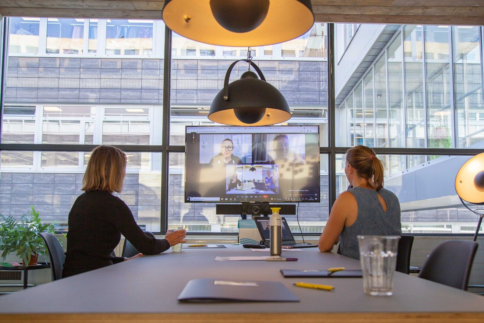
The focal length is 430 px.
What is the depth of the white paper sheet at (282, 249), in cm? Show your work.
Edge pixels: (250, 249), (303, 249)
Real size across the line of sight ≈ 33.2 cm
Size in the image = 303 - 250 = 53 px
Depth = focal length * real size / size in the image = 430 * 33.2 / 53 = 269.4 cm
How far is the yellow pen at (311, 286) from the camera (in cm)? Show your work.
Edge pixels: (293, 283), (333, 288)
Real size across the line of sight ≈ 10.9 cm
Size in the image = sqrt((333 - 293)^2 + (288 - 283)^2) = 40 px
Depth = focal length * real size / size in the image = 430 * 10.9 / 40 = 117.2 cm
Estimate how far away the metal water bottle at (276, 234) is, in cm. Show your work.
Edge pixels: (275, 207), (275, 255)
Real size across the line of sight ≈ 24.0 cm
Size in the image = 255 - 207 = 48 px
Depth = focal length * real size / size in the image = 430 * 24.0 / 48 = 215.0 cm
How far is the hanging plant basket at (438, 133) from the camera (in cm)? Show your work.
Edge pixels: (431, 133), (447, 133)
Real size across the line of sight ≈ 17.1 cm
Size in the image = 447 - 431 = 16 px
Depth = focal length * real size / size in the image = 430 * 17.1 / 16 = 459.6 cm
